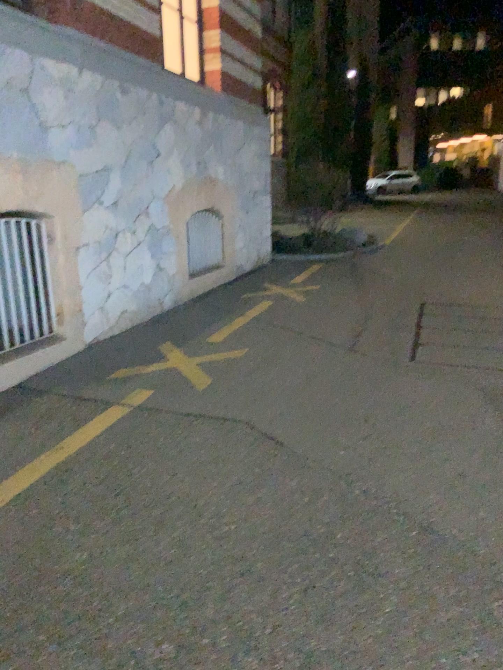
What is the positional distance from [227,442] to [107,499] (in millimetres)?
815

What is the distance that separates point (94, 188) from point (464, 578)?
160 inches

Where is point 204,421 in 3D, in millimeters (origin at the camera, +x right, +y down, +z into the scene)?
(-290, 591, 3477)

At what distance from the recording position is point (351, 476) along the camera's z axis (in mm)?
2832

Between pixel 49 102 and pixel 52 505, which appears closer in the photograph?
pixel 52 505

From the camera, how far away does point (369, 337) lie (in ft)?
16.4

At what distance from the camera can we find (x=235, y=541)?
7.67 ft

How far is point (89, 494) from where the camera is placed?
8.75 ft

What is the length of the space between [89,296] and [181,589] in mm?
3315

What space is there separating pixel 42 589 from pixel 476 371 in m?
3.36

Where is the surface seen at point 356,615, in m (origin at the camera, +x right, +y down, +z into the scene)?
(0.37, 1.01, 1.95)

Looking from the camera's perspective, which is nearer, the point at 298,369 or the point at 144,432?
the point at 144,432

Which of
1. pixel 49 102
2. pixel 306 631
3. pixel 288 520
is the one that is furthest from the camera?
pixel 49 102

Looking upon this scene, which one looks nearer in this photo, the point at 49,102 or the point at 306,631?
the point at 306,631

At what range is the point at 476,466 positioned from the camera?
288 centimetres

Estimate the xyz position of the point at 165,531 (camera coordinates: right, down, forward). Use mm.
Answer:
(-371, 886, 2400)

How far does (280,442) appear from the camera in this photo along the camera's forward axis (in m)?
3.20

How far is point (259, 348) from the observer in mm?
4758

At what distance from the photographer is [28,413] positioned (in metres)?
3.65

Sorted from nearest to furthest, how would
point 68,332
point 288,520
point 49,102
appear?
1. point 288,520
2. point 49,102
3. point 68,332

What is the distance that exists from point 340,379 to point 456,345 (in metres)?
1.28

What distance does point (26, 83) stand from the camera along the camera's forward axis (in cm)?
394

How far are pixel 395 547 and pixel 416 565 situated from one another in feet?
0.41
